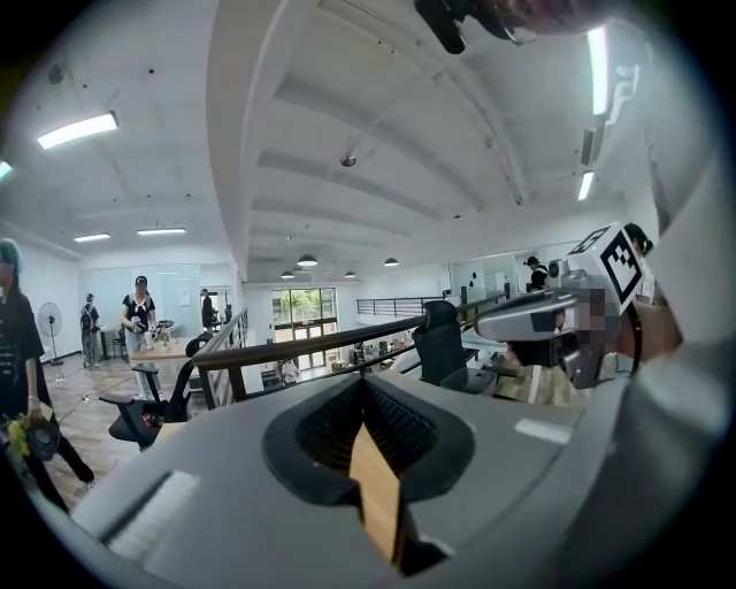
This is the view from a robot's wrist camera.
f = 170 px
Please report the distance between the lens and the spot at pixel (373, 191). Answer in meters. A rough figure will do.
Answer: 3.84
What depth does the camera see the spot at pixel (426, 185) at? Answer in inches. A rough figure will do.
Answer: 147
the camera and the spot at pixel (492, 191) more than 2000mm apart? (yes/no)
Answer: Yes
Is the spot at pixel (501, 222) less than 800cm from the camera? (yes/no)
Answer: Yes
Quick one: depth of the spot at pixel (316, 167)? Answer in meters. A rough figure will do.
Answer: 2.95
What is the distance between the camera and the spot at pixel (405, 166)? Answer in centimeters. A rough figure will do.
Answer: 303
